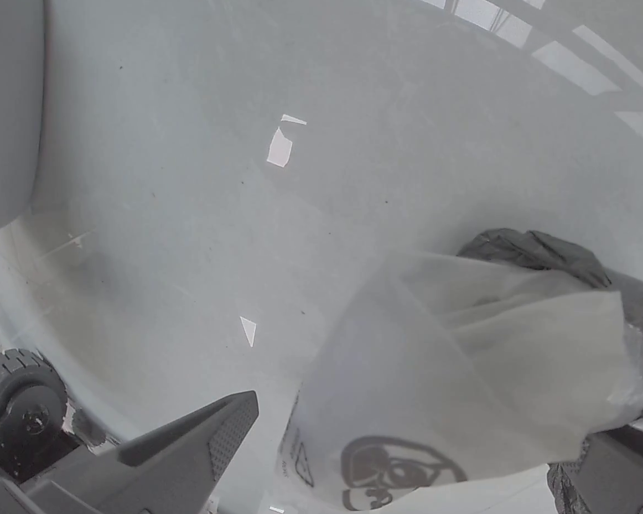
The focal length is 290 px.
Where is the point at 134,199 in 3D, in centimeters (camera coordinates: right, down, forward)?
(-10.0, -2.9, 14.2)

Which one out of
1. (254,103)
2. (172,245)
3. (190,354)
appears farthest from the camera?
(190,354)

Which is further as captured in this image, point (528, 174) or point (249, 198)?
point (249, 198)

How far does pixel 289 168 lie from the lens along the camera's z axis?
112 millimetres

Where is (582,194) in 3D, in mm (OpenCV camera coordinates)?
(100, -25, 80)

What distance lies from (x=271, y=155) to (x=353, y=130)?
0.034 meters

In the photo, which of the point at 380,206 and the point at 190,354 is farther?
the point at 190,354

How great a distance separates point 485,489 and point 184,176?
0.308m

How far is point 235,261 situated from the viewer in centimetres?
14.0

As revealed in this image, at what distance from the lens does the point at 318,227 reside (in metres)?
0.120

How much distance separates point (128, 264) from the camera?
0.542 ft

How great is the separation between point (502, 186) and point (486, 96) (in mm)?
35

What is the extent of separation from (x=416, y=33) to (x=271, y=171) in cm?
7.6

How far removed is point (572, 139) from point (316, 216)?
10.7 centimetres

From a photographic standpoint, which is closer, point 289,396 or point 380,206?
point 380,206

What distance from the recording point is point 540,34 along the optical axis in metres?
0.065

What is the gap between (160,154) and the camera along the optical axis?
0.415ft

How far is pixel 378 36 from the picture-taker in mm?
84

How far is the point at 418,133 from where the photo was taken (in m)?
0.095

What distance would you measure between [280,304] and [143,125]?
10.9 centimetres

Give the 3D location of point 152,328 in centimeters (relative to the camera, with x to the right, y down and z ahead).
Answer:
(-11.7, 4.8, 18.6)

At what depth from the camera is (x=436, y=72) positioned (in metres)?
0.084

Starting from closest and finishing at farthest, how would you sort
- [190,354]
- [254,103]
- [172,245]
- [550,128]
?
[550,128] < [254,103] < [172,245] < [190,354]
